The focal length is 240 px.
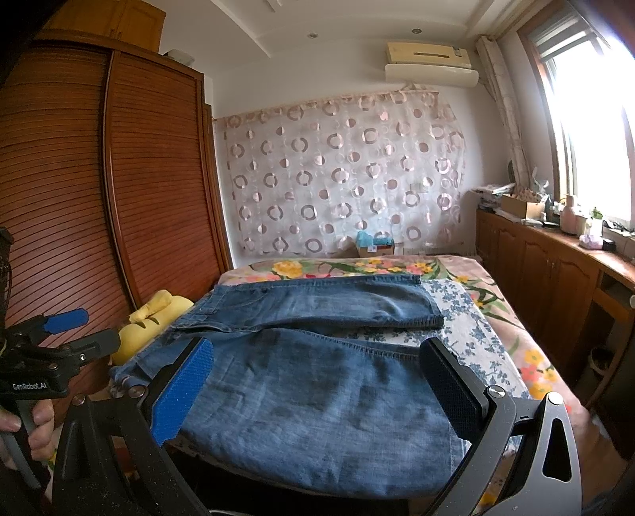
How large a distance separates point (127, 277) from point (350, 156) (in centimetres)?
190.9

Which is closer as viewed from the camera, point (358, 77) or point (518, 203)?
point (518, 203)

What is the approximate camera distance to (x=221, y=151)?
86.51 inches

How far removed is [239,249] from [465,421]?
8.574 ft

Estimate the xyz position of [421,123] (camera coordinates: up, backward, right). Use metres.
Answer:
(1.311, -1.712, 0.935)

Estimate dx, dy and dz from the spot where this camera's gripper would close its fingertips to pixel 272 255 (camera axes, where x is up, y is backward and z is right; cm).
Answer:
(22.8, -232.2, -41.8)

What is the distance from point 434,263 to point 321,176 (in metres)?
1.281

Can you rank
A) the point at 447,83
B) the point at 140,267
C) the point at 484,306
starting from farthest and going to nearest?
1. the point at 447,83
2. the point at 140,267
3. the point at 484,306

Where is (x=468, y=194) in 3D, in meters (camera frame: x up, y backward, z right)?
(0.708, -1.802, 1.372)

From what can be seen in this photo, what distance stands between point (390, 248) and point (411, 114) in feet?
4.036

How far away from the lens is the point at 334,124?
191.1 centimetres

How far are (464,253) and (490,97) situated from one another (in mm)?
1591

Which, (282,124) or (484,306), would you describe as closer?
(484,306)

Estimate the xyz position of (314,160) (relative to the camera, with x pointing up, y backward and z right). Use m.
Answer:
(1.021, -2.060, 0.007)

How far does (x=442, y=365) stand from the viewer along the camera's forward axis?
8.6 cm

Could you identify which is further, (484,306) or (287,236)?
(287,236)

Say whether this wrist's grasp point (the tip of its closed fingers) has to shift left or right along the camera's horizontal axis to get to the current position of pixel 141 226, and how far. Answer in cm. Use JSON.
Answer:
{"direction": "left", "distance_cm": 79.2}

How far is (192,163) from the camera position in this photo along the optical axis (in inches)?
48.70

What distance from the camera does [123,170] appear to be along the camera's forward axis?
0.775 metres

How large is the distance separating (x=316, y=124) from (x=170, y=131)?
4.455ft

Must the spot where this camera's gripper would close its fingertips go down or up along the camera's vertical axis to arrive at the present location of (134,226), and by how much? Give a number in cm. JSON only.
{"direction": "up", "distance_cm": 25.2}

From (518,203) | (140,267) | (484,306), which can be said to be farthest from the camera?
(518,203)

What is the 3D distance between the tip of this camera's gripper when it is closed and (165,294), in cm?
85.3

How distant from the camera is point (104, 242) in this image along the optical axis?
28.80 inches

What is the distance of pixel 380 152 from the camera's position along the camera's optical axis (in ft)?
6.251

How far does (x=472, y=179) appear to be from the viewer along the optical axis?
1.748 metres

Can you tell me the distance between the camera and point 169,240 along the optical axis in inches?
43.81
